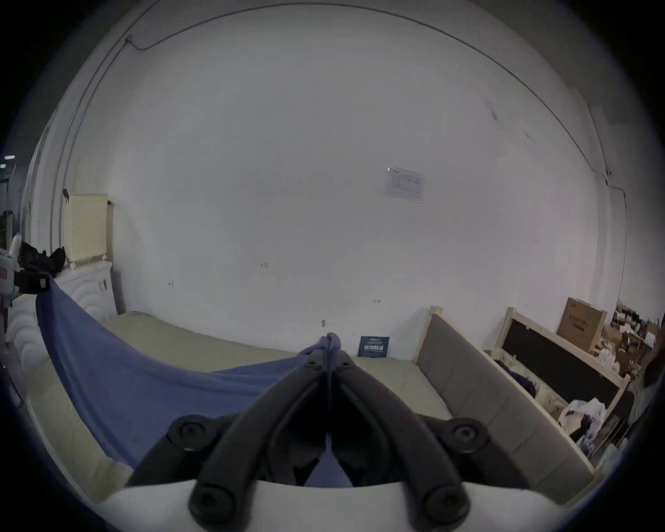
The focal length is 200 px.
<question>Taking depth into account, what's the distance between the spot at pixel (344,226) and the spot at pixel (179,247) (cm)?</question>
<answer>94.6 centimeters</answer>
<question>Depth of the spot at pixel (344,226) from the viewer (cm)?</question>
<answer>95.6 centimeters</answer>
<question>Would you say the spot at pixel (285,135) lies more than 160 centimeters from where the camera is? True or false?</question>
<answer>false</answer>
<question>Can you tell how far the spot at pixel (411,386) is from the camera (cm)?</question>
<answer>78.6 centimeters</answer>
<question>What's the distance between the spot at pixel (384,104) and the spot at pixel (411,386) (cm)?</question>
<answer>147.7 centimeters</answer>
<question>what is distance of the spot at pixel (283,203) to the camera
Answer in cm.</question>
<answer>91.5 centimeters</answer>
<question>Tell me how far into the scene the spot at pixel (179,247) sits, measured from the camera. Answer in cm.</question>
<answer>91.5 centimeters</answer>
